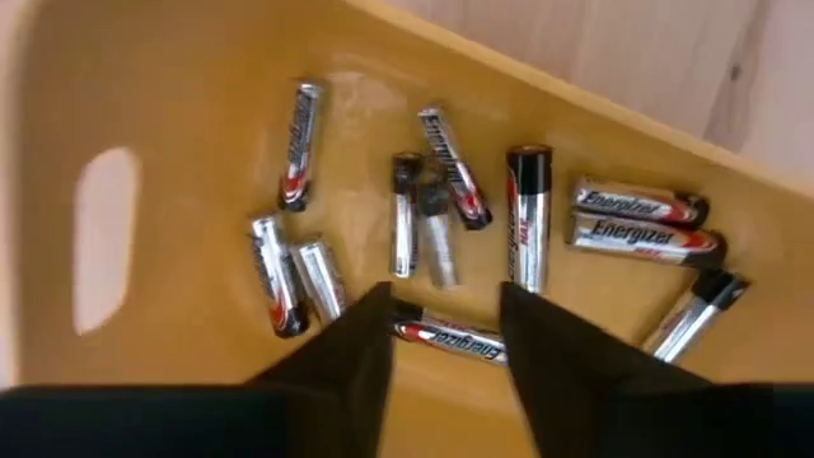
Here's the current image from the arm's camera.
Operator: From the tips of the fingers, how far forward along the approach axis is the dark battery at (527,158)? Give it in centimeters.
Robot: 2.5 centimeters.
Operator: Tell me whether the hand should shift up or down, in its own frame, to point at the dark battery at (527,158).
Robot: Up.
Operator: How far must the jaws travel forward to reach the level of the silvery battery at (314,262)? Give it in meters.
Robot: 0.031 meters.
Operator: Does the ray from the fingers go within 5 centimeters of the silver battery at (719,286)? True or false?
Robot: False.
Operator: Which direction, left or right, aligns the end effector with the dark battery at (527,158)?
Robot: Right.
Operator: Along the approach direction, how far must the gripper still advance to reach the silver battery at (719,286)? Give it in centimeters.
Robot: 2.4 centimeters.
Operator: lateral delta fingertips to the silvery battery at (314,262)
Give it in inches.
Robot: Left by 1.7 inches.
